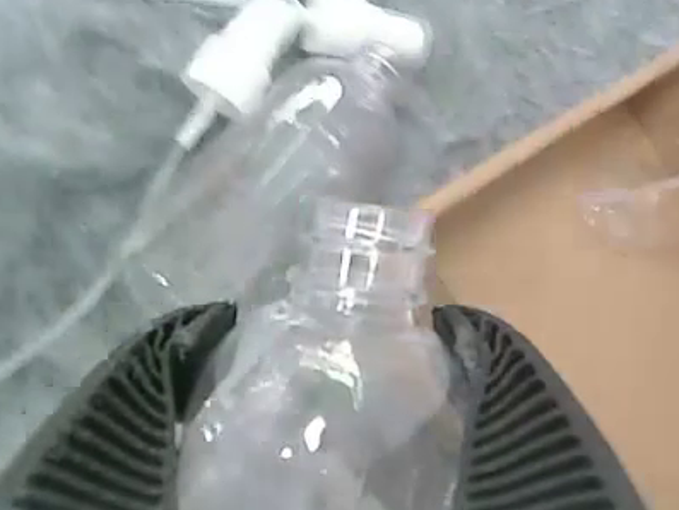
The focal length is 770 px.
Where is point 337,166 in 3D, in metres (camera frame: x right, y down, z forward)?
(-0.001, -0.029, 0.257)

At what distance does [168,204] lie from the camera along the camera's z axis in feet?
0.80

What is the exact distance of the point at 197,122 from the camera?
0.25 meters

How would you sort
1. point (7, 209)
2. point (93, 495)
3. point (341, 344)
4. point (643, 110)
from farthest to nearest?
point (643, 110) > point (7, 209) > point (341, 344) > point (93, 495)

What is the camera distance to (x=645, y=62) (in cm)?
35.2

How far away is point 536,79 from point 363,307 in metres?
0.23

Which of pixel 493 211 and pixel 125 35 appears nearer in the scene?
pixel 125 35

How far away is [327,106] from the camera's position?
255 millimetres

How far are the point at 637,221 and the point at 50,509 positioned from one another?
28.3 centimetres

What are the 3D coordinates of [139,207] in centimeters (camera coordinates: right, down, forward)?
(-6.2, -1.5, 24.1)

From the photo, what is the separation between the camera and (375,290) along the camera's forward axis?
0.12 m

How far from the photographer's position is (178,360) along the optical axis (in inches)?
4.43

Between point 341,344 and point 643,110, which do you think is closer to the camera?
point 341,344

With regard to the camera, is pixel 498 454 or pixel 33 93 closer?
pixel 498 454

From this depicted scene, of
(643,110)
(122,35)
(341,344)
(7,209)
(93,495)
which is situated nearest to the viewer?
(93,495)

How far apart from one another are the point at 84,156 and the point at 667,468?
0.804ft

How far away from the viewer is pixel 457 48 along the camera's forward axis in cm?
30.7

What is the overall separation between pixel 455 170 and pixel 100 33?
135 mm

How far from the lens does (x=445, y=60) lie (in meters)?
0.30

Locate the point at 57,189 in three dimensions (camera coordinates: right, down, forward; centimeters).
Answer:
(-8.3, -2.0, 23.2)

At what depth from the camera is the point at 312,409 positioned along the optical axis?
0.12 meters

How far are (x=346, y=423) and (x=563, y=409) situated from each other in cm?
3.6

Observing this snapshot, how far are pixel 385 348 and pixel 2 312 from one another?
14.1cm
